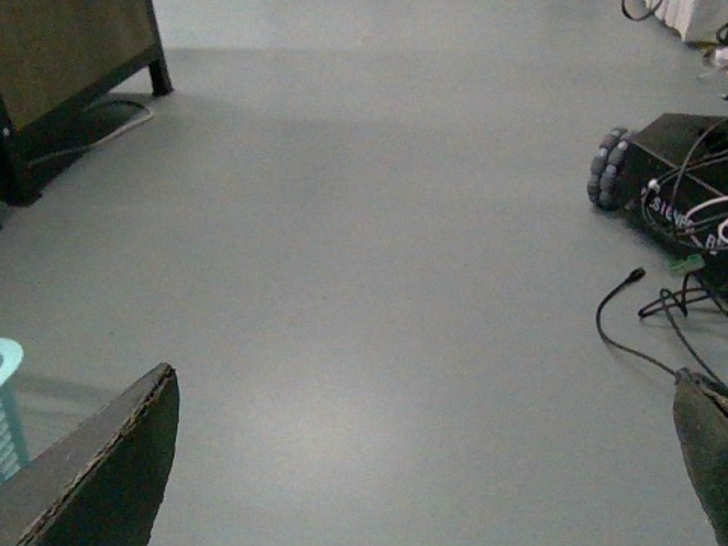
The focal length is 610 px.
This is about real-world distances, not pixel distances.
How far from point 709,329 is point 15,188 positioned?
50.71 inches

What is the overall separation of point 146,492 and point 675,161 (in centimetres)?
99.3

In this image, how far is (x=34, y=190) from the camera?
126.9 centimetres

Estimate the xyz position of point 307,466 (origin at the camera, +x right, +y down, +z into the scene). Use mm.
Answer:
(-64, 220, 694)

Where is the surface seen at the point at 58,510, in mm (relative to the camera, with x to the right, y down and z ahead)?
(-35, 27, 69)

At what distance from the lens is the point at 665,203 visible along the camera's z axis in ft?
2.986

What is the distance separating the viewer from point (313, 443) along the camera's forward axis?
719 millimetres

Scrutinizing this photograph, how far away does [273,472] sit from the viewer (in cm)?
69.0

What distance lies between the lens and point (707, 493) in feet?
0.295

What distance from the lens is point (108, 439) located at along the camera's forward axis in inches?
3.13

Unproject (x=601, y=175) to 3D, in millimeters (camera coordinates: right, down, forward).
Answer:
(421, -173, 1055)

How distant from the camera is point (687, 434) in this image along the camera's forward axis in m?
0.095

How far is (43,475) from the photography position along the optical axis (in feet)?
0.241

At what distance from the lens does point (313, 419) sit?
749mm

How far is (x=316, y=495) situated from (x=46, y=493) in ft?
2.076
